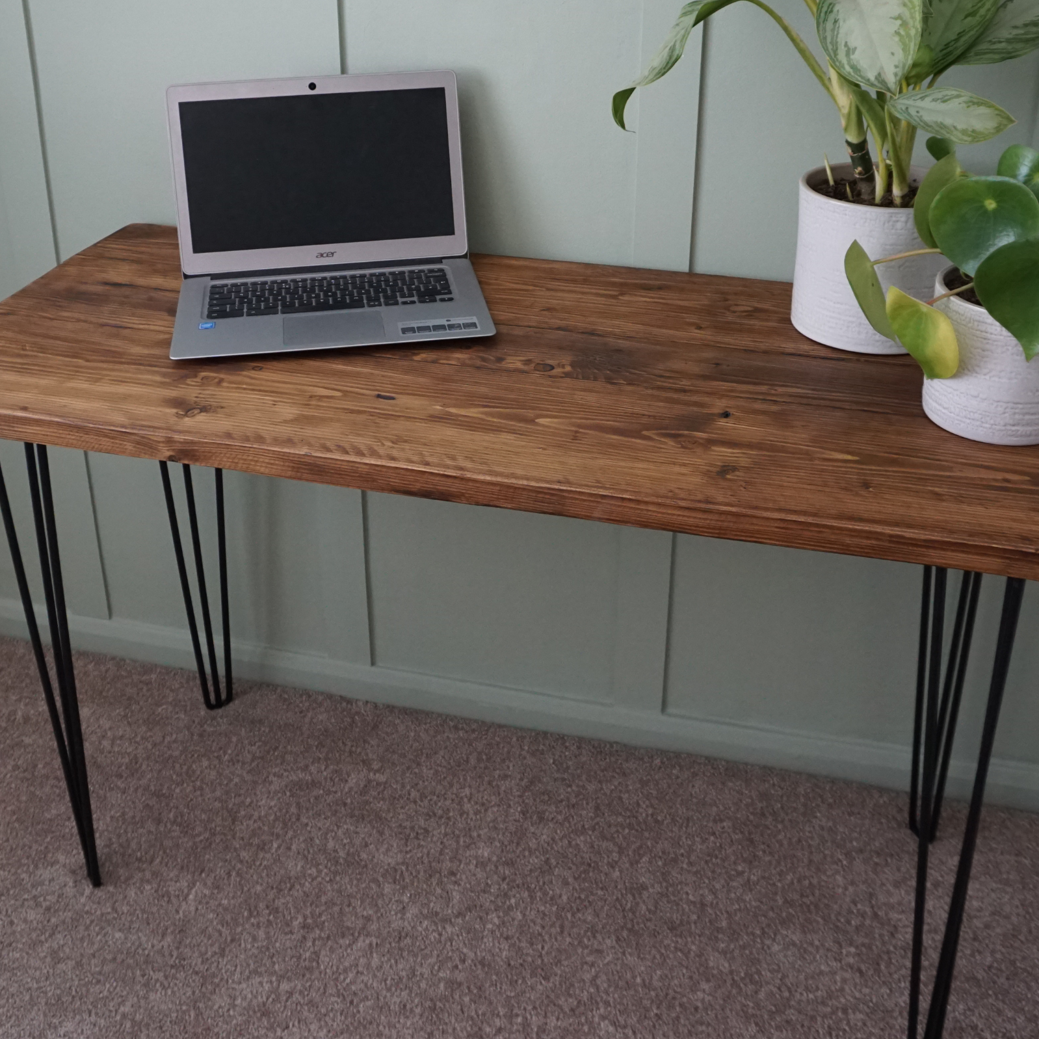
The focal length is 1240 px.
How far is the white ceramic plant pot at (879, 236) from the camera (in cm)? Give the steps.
Opposite edges: (822, 166), (822, 343)
Real size ≈ 18.7 cm
Apparent size = 343 - 166 = 177 px
Depth = focal length × real size / apparent size = 1240 × 18.7 / 177 = 131.0 cm
